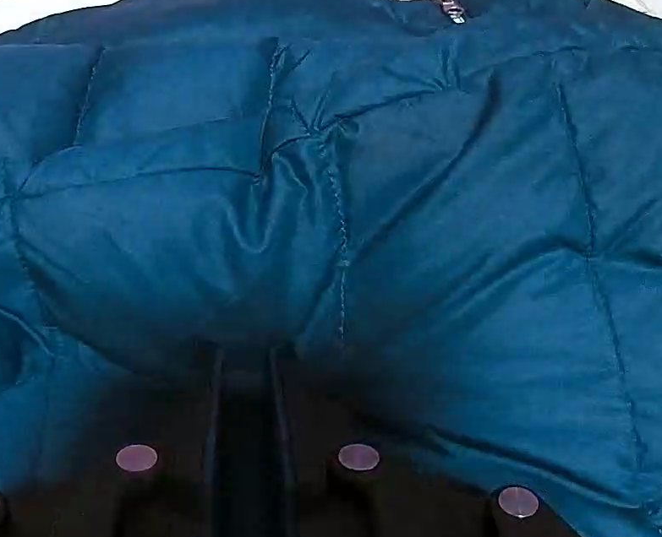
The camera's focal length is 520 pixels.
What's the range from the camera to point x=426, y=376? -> Around 118 millimeters.
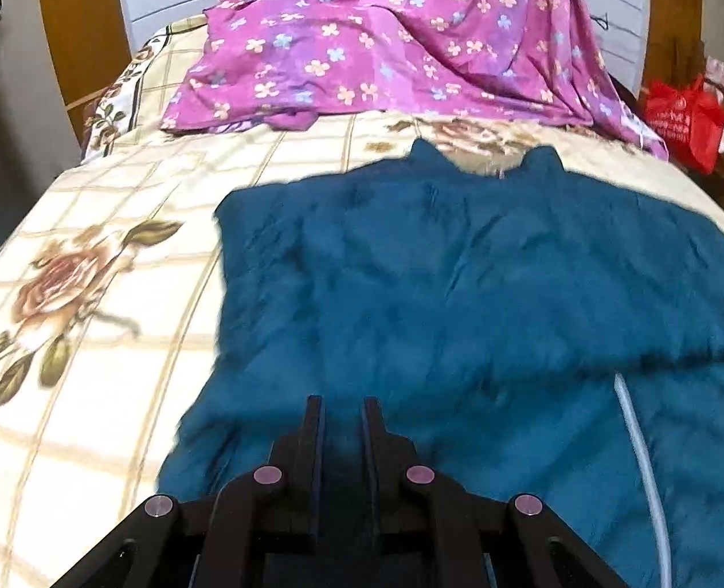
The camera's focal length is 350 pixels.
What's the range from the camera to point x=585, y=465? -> Around 137 millimeters.
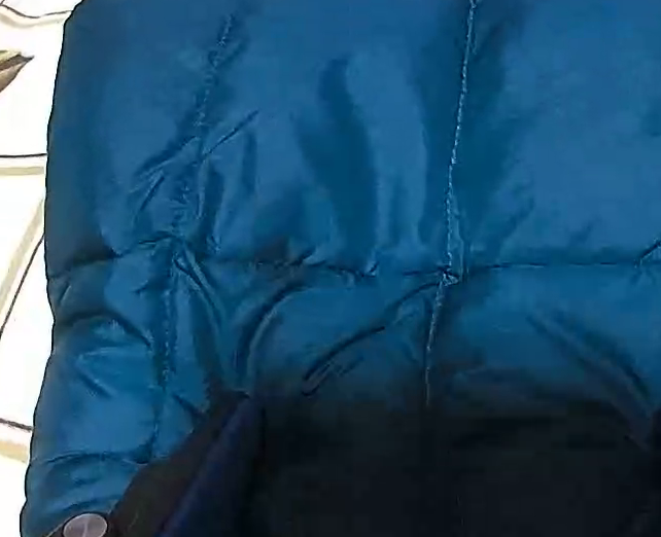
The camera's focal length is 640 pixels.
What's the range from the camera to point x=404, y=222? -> Around 128 millimeters.
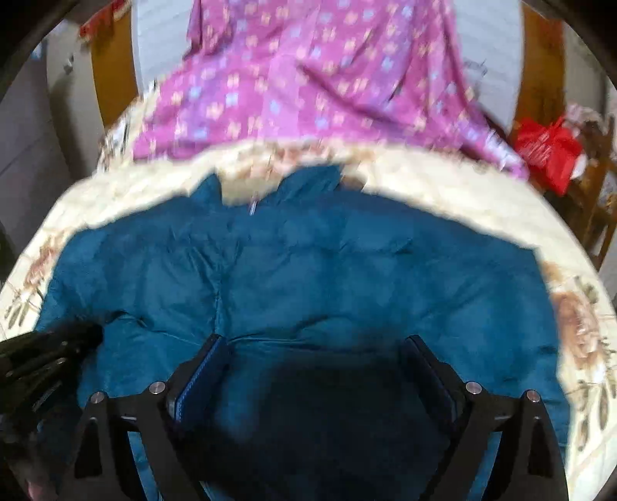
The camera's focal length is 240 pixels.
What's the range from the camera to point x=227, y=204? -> Around 254 millimeters.
